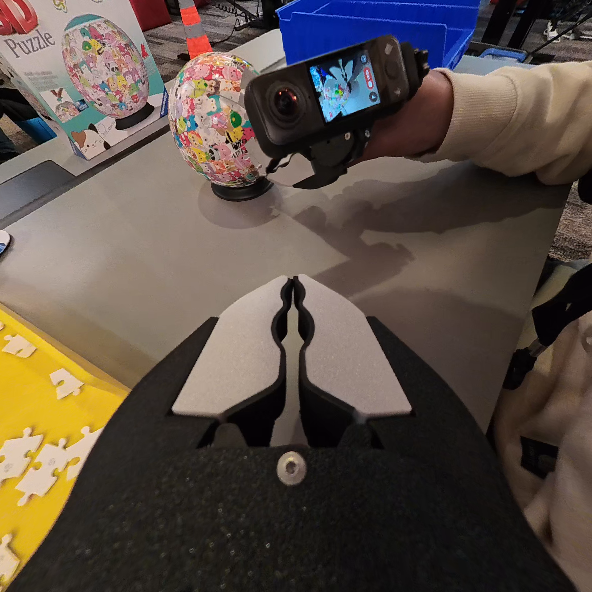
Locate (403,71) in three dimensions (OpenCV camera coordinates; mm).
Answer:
(73, -152, 168)

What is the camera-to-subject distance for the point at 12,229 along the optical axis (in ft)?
1.10

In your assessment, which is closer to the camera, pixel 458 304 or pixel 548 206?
pixel 458 304

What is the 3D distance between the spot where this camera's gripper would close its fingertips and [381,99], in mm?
139

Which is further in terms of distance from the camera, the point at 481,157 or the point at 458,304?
the point at 481,157

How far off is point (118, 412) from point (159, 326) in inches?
8.02

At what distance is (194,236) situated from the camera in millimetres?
306

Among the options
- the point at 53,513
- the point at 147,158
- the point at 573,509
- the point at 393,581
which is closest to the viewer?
the point at 393,581

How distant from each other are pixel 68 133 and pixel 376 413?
55.2cm

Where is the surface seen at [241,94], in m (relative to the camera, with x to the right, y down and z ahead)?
(-0.052, -0.193, 0.238)

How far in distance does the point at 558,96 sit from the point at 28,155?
736mm

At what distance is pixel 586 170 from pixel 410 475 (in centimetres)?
42.4

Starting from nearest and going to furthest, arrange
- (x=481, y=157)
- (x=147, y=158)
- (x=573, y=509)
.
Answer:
(x=573, y=509), (x=481, y=157), (x=147, y=158)

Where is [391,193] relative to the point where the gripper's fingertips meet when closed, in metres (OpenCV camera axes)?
(0.125, -0.123, 0.178)

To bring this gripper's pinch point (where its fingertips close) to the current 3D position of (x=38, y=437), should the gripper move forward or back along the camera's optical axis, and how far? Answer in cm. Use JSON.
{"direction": "forward", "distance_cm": 5.3}

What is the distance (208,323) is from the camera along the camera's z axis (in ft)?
0.30

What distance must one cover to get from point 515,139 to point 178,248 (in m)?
0.38

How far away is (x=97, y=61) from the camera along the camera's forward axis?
0.36 m

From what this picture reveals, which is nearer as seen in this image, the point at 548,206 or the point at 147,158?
the point at 548,206

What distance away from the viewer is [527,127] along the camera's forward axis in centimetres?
24.0

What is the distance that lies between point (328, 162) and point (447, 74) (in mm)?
126

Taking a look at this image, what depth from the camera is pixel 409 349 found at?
0.267ft

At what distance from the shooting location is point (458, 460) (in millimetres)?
54

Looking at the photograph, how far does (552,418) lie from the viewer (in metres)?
0.18

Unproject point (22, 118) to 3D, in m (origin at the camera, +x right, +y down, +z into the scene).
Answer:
(-1.579, -1.025, 1.435)

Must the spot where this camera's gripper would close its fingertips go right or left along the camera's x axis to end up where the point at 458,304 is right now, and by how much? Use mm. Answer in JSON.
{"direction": "right", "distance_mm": 156}

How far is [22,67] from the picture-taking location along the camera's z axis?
0.31 m
